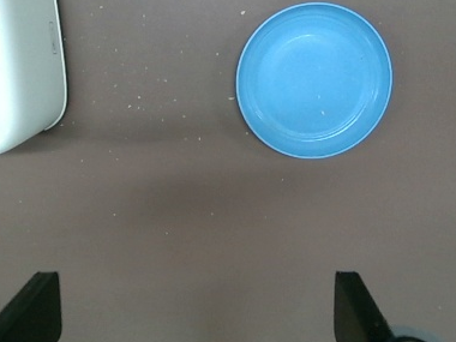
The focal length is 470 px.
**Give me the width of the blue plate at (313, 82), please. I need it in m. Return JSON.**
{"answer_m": 0.198}

